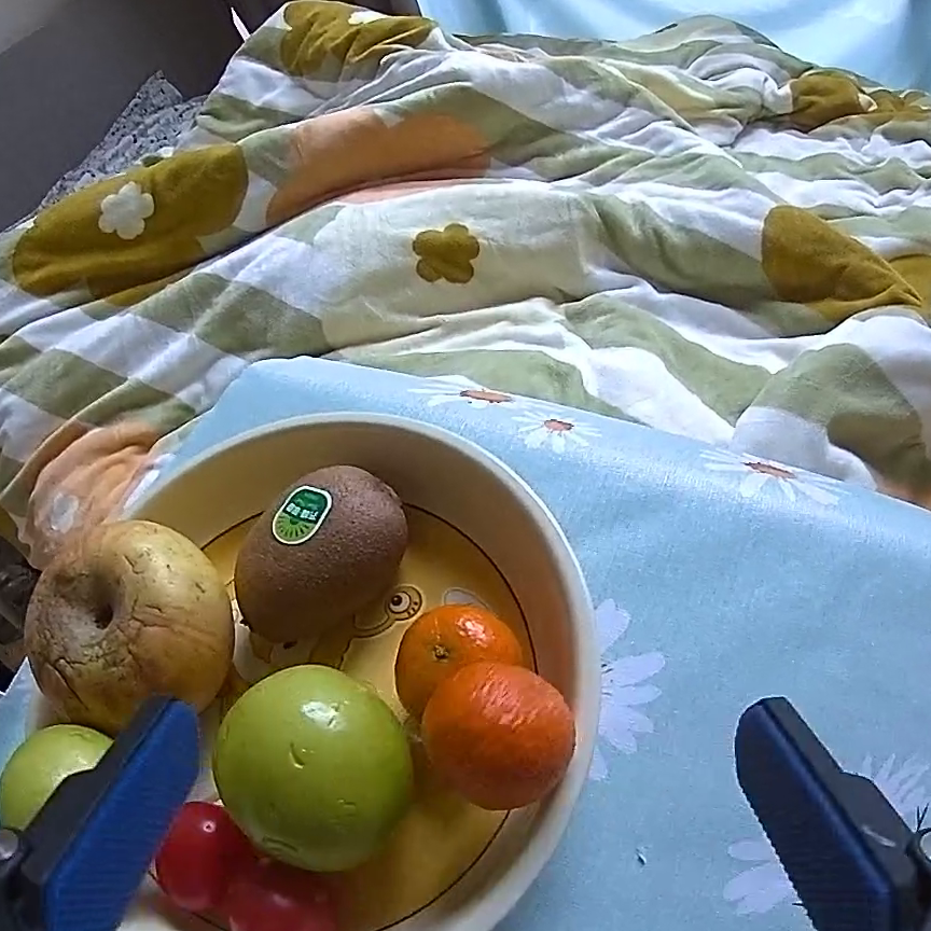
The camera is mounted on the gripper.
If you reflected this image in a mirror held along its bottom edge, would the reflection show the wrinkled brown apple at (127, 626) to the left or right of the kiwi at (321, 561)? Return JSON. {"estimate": "left"}
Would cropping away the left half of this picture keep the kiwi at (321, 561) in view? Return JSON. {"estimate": "no"}
